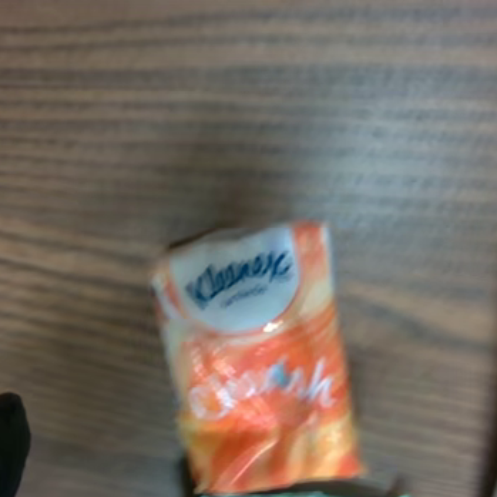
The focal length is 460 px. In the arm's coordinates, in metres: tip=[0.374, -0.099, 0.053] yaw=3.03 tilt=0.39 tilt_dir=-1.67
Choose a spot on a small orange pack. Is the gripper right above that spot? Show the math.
Small orange pack: pixel (242, 284)
Going straight down, the gripper lands at: (259, 374)
Gap right in the image ≈ -0.005 m
Gap up in the image ≈ 0.026 m
Image right, in the arm's axes = (cos(yaw), sin(yaw)) = (cos(3.03), sin(3.03)) = (-0.994, 0.111)
Image up, in the arm's axes = (-sin(yaw), cos(yaw)) = (-0.111, -0.994)
Move = gap right × image right + gap up × image up = -0.005 × (-0.994, 0.111) + 0.026 × (-0.111, -0.994) = (0.002, -0.026) m
New position = tip + move = (0.374, -0.099) + (0.002, -0.026) = (0.376, -0.125) m
Distance to move = √(0.002² + (-0.026)²) = 0.026 m
Lined up (within 0.02 m)? 0.026 ≥ 0.02, so no
